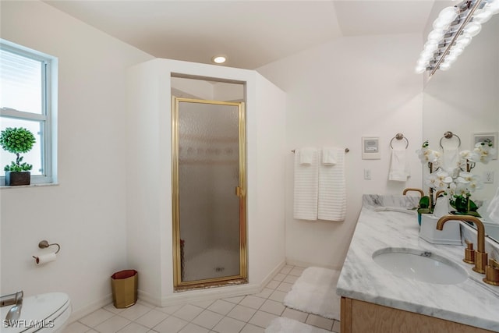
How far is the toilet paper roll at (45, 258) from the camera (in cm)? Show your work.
Opposite edges: (34, 258), (56, 254)
Real size: about 15.5 cm
Size in the image = sqrt((56 - 34)^2 + (258 - 254)^2) = 22 px
Focal length: about 250 px
Depth = focal length * real size / size in the image = 250 * 15.5 / 22 = 176.1 cm
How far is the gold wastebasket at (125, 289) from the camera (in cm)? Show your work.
Opposite edges: (123, 269), (123, 308)
Real size: about 32.3 cm
Size in the image = 308 - 269 = 39 px
Depth = focal length * real size / size in the image = 250 * 32.3 / 39 = 207.1 cm
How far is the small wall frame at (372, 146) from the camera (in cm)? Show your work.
Opposite edges: (371, 136), (371, 159)
Real size: about 24.1 cm
Size in the image = 159 - 136 = 23 px
Depth = focal length * real size / size in the image = 250 * 24.1 / 23 = 262.0 cm
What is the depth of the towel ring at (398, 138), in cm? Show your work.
Opposite edges: (389, 141), (408, 141)
Real size: about 19.0 cm
Size in the image = 408 - 389 = 19 px
Depth = focal length * real size / size in the image = 250 * 19.0 / 19 = 250.0 cm
